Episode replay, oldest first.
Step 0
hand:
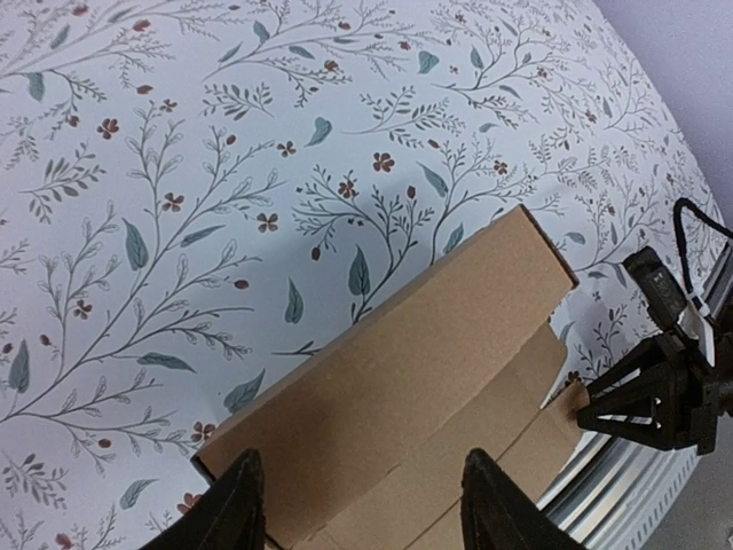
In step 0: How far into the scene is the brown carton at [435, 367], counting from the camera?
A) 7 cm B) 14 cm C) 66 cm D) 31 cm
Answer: B
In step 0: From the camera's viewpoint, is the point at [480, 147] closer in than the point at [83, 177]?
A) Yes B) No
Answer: B
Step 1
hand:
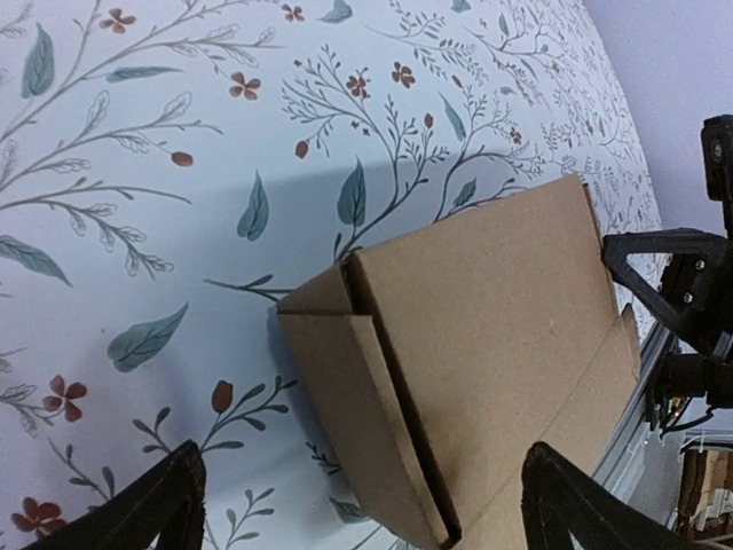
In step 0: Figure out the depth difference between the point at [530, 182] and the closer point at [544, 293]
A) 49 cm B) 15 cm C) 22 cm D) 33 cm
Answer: B
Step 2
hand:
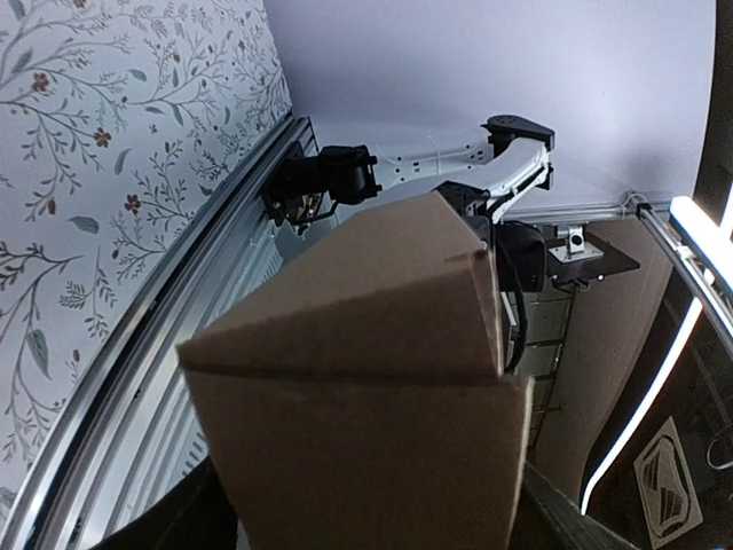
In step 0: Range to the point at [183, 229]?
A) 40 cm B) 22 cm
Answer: B
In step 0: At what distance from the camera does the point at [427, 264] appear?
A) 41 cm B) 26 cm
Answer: B
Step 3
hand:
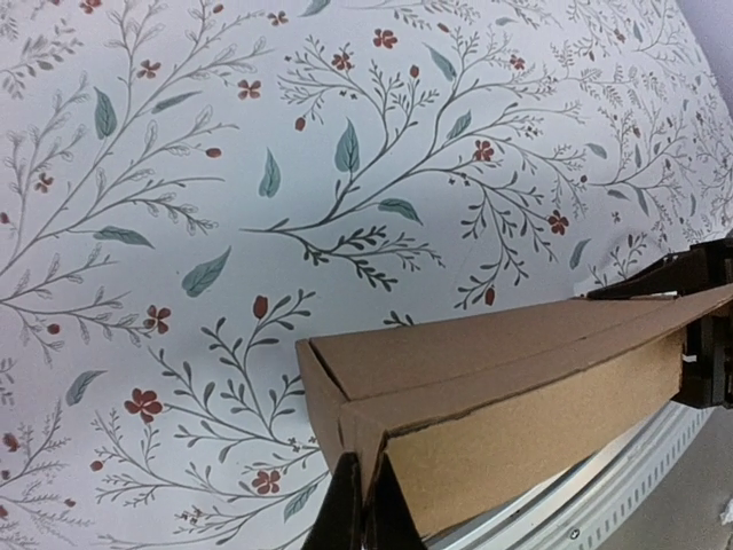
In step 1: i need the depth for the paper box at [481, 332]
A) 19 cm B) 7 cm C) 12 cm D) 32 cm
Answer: C
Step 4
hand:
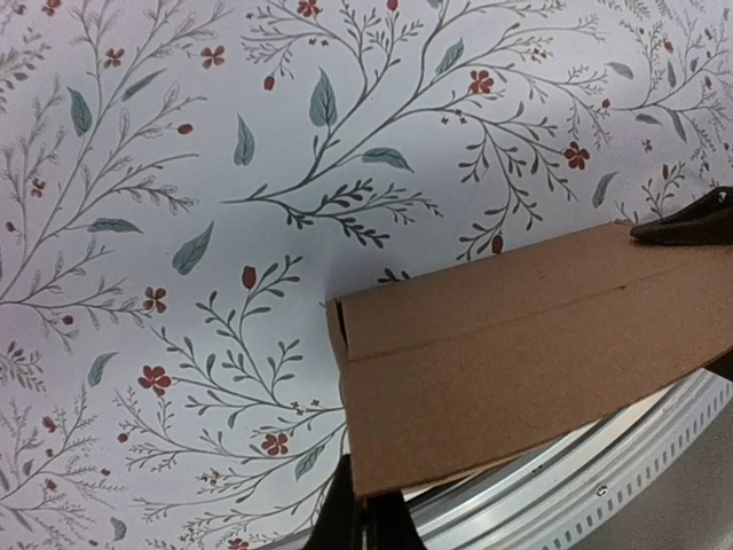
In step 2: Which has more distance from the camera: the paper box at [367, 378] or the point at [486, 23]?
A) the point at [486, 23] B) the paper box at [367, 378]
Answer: A
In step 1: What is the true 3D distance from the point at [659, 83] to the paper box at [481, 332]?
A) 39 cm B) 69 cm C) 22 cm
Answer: B
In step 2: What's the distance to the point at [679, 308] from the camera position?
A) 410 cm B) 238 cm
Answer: B
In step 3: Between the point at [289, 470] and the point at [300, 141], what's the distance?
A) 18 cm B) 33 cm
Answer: A
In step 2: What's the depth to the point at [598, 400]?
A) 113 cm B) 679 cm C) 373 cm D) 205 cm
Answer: C
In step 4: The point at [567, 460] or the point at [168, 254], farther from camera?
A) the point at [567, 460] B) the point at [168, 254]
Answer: A
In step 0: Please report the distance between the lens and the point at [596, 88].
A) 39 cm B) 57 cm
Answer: A
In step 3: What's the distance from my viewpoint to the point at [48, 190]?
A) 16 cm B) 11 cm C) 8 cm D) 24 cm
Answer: A
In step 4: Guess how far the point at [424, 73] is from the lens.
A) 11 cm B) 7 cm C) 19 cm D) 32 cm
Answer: C
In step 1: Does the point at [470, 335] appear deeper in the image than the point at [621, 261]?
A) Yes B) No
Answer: B
